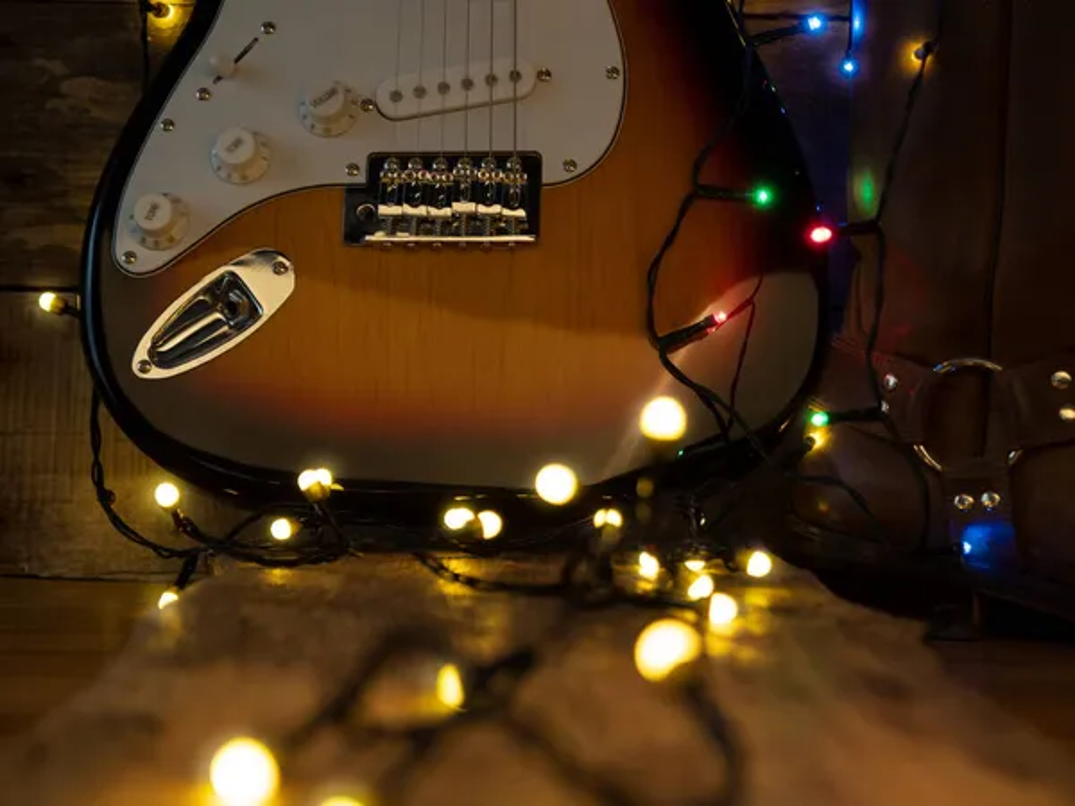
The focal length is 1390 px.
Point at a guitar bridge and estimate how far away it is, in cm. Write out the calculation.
Pixel: (447, 199)
Endpoints: (344, 206), (540, 194)
Size in pixels = √((540 - 344)² + (206 - 194)²) = 196 px
Real size ≈ 8.4 cm
Distance = focal length · real size / size in pixels = 1390 · 8.4 / 196 = 59.6 cm
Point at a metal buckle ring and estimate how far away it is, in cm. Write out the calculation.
Pixel: (948, 371)
Endpoints: (943, 471), (973, 359)
Size in pixels = √((973 - 943)² + (471 - 359)²) = 116 px
Real size ≈ 4.8 cm
Distance = focal length · real size / size in pixels = 1390 · 4.8 / 116 = 57.5 cm
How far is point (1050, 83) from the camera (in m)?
0.557
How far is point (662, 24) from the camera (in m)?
0.615
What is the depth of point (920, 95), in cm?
58.3
